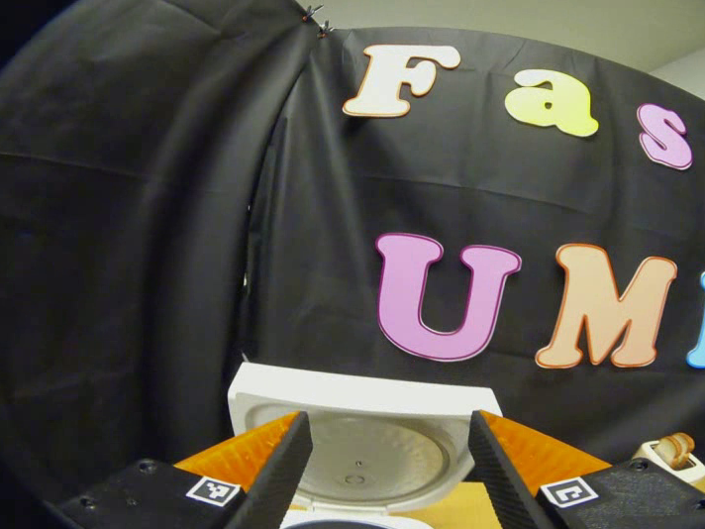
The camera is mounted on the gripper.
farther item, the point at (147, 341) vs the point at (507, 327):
the point at (507, 327)
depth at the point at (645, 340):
437 mm
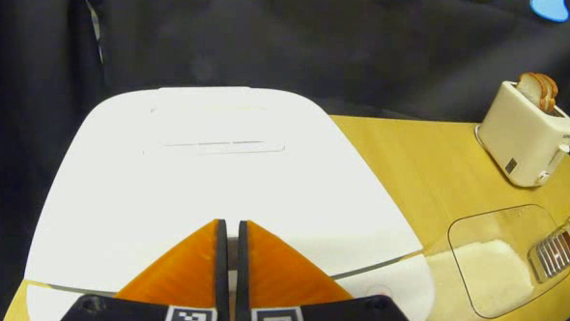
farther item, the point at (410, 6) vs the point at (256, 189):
the point at (410, 6)
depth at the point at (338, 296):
100 mm
